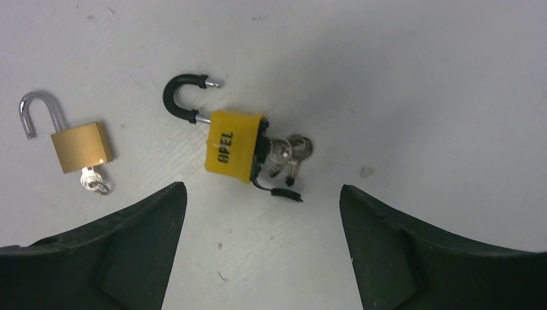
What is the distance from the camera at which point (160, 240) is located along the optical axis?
0.114m

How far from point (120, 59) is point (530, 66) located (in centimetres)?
30.2

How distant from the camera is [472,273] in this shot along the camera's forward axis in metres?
0.056

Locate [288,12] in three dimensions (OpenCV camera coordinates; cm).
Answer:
(1.1, -10.2, 20.6)

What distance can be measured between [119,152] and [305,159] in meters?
0.145

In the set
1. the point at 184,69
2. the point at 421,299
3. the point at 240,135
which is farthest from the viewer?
the point at 184,69

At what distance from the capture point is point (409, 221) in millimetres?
95

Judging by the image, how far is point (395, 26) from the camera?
0.208 m

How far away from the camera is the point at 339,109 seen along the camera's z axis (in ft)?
0.715

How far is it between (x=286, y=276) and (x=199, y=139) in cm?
13.4

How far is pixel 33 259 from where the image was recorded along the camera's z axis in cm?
5.1

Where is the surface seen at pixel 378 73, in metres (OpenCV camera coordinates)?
(0.077, -0.060, 0.213)

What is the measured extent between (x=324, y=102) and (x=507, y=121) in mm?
141

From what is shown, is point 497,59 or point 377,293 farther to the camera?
point 497,59

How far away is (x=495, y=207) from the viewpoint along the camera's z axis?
233 mm

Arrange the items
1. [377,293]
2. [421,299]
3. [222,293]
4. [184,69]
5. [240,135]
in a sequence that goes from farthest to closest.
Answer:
[222,293] → [184,69] → [240,135] → [377,293] → [421,299]

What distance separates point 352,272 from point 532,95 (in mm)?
193

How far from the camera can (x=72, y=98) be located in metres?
0.215

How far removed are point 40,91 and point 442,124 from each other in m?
0.307

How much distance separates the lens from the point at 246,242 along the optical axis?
0.236 m

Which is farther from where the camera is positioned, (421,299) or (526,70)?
(526,70)

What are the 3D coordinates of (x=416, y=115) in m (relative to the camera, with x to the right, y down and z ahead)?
(0.108, -0.030, 0.219)
